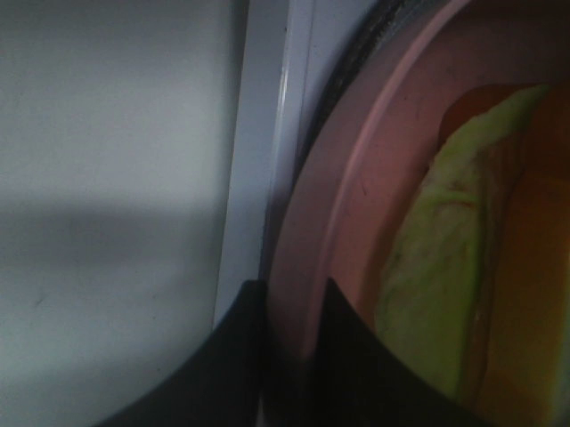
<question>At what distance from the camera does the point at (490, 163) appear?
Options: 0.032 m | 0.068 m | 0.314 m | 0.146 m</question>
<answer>0.146 m</answer>
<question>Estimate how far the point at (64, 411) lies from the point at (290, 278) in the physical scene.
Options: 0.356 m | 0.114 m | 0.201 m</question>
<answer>0.114 m</answer>
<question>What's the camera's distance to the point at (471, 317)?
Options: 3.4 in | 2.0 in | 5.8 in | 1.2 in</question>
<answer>5.8 in</answer>
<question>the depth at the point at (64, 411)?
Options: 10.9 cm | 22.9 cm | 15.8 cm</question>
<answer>15.8 cm</answer>
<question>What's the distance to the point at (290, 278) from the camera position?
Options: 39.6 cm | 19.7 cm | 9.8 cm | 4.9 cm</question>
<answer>9.8 cm</answer>
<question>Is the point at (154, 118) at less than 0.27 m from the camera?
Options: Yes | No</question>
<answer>Yes</answer>
